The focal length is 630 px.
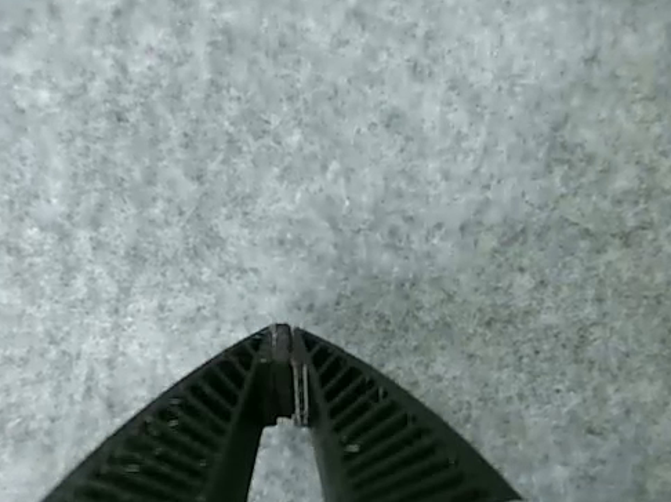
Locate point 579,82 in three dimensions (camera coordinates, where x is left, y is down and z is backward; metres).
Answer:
(-0.059, -0.041, -0.153)

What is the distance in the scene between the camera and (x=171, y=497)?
8.4cm

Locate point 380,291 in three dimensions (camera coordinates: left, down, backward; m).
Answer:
(-0.011, 0.010, -0.159)

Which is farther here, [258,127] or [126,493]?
[258,127]

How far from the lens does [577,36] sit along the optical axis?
15.3cm

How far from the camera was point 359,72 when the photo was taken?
0.157 meters

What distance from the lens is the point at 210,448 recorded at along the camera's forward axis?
3.77 inches

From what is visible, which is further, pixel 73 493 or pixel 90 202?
pixel 90 202

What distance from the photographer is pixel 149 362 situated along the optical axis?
16.4 centimetres

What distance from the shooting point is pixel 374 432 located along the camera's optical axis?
0.097m

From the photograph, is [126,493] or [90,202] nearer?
[126,493]

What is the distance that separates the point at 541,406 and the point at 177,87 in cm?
12.2

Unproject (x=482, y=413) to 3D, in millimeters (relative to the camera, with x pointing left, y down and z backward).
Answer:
(-37, 40, -159)

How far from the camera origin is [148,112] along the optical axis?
161 millimetres

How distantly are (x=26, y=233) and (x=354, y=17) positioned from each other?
0.102m

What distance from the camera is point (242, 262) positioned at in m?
0.161

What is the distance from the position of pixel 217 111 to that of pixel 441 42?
58 mm

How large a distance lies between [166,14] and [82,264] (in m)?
0.068

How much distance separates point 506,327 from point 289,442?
61 millimetres

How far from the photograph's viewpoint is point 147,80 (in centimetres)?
16.0
